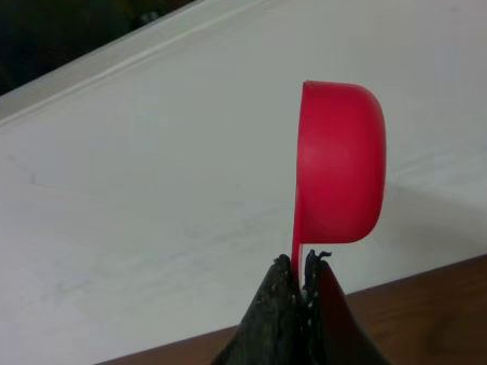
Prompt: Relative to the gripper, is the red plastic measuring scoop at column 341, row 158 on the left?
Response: No.

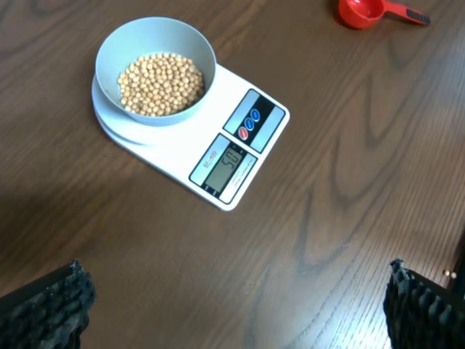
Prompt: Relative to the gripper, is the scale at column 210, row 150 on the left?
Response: Yes.

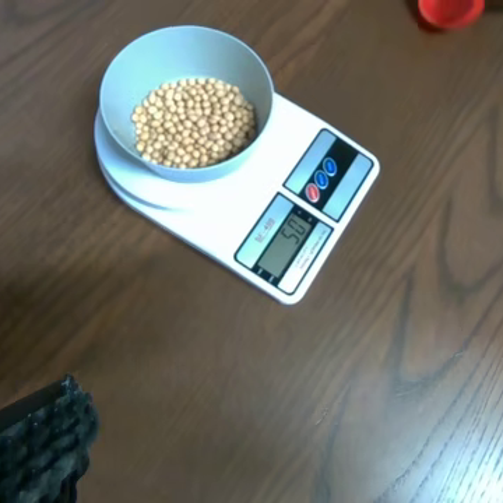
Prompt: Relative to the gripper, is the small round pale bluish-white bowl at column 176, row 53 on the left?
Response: Yes.

